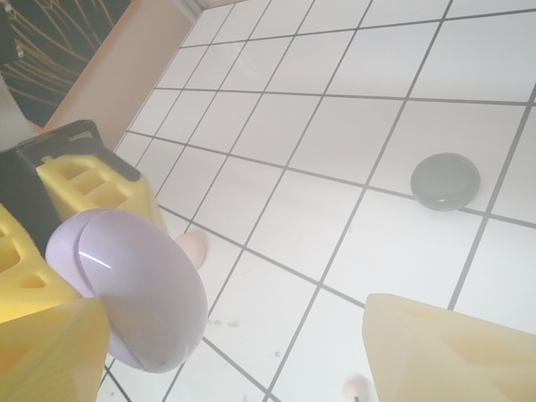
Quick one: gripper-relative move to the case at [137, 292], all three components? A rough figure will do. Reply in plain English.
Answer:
The move is 2 cm left, 1 cm up and 0 cm back.
